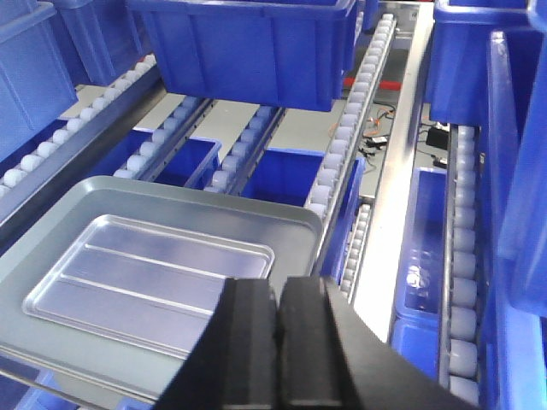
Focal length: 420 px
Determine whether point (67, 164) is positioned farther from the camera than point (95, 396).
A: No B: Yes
B
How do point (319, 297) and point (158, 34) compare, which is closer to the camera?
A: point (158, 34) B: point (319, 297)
B
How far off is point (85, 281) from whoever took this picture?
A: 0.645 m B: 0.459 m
B
